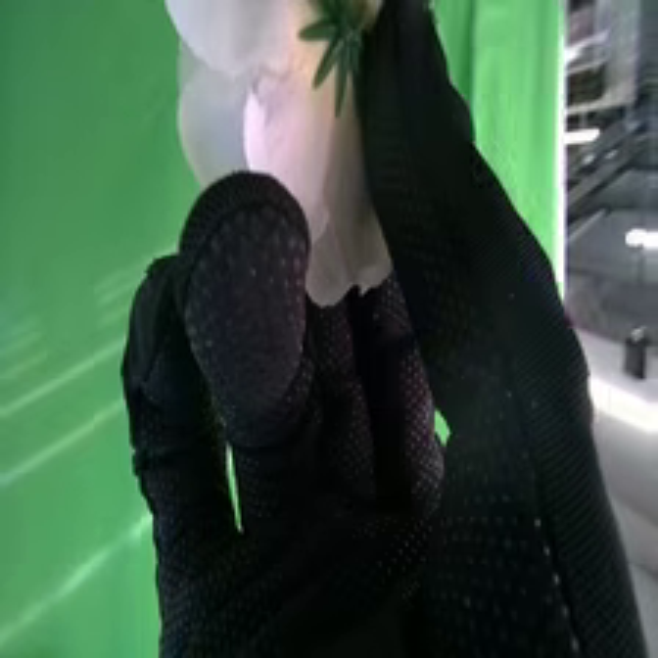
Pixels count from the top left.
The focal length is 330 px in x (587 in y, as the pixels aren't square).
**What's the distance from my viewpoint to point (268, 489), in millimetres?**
Roughly 87 millimetres from the viewpoint.

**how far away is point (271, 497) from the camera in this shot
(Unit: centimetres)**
Approximately 8.7 centimetres.

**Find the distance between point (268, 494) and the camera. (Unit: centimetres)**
Somewhere near 8.7 centimetres.

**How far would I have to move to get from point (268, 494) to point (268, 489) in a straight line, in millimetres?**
Straight line: 1 millimetre.

